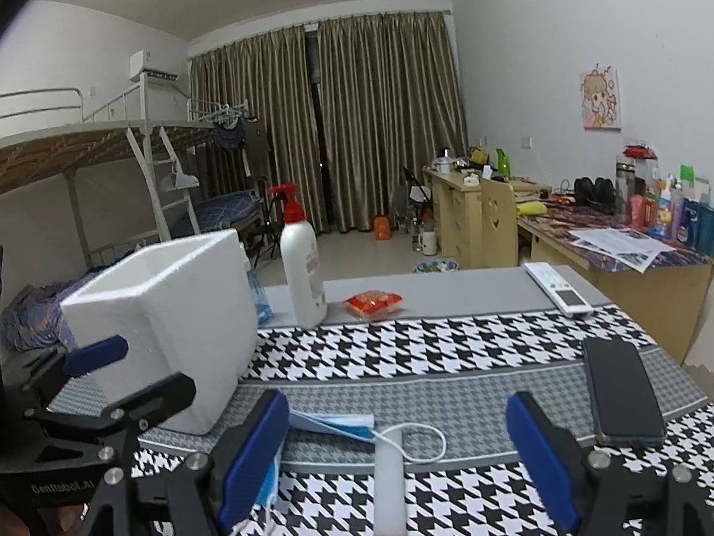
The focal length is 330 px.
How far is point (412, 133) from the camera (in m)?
3.424
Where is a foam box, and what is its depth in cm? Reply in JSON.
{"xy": [168, 311], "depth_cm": 23.1}
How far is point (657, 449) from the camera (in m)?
0.204
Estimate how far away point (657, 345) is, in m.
0.333
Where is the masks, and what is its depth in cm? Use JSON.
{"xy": [333, 423], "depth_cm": 25.3}
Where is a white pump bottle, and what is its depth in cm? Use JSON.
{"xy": [302, 269], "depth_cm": 41.1}
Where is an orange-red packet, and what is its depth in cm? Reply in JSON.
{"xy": [373, 303], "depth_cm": 45.2}
